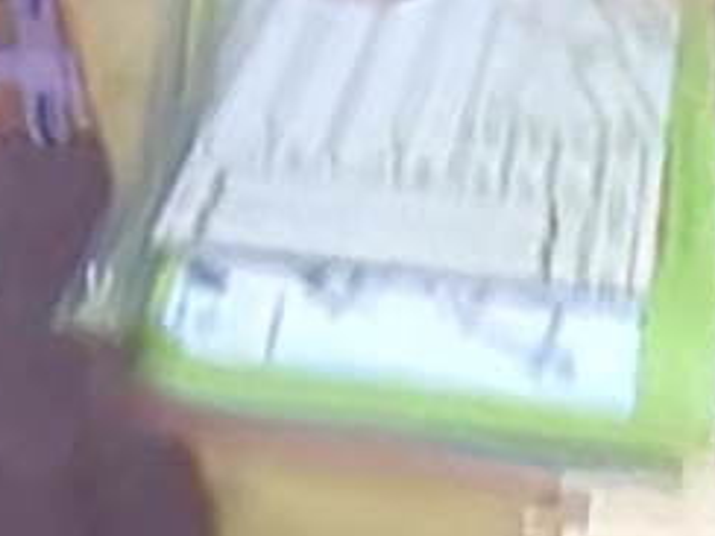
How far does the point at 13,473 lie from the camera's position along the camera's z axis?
1.408 meters

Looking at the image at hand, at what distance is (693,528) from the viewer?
369mm

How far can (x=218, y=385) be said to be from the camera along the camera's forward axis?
0.405 meters

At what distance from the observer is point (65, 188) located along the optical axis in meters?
1.653

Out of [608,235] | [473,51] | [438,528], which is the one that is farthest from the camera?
[473,51]

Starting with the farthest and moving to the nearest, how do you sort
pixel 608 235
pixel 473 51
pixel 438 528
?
pixel 473 51
pixel 608 235
pixel 438 528

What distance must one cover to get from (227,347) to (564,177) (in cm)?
10.6

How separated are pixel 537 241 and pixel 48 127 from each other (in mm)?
1336

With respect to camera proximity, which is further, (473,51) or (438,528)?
(473,51)

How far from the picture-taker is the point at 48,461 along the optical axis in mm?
1416

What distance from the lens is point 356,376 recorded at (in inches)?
15.93

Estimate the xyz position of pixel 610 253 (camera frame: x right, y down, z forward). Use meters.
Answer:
(0.064, -0.004, 0.423)

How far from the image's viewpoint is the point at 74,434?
1.436 meters

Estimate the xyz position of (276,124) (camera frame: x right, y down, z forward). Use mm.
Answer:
(-23, -41, 472)

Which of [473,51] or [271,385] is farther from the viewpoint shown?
[473,51]

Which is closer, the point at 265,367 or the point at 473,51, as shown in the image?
the point at 265,367

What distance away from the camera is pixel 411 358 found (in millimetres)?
407

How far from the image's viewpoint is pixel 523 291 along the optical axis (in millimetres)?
413

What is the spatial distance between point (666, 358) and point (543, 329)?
0.034 metres

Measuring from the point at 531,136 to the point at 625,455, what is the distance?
0.116 m

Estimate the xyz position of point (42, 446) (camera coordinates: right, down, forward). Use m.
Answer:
(-0.279, 0.158, 1.430)

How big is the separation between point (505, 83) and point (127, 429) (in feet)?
3.248

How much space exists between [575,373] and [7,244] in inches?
49.59
